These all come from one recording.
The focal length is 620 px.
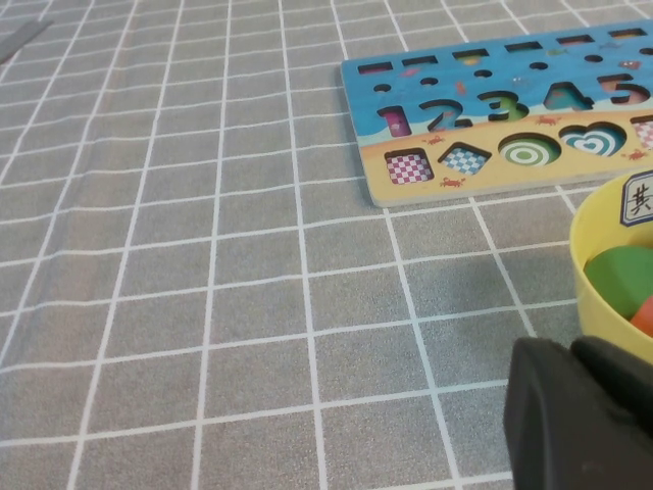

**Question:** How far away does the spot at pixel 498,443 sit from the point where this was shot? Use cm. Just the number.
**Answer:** 22.2

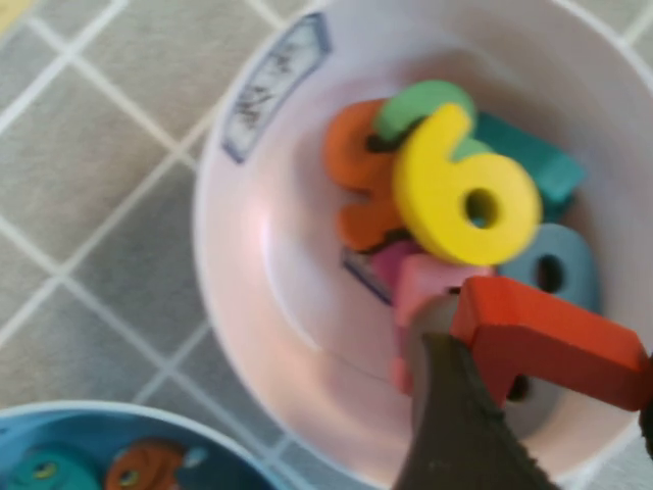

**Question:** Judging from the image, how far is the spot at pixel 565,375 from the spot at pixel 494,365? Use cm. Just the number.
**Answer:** 1.3

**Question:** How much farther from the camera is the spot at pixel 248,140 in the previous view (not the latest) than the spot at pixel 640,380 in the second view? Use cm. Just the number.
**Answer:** 26.3

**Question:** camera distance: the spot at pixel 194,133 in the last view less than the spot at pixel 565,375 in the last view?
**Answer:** No

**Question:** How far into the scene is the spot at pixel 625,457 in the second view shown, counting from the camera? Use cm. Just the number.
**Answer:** 18.9

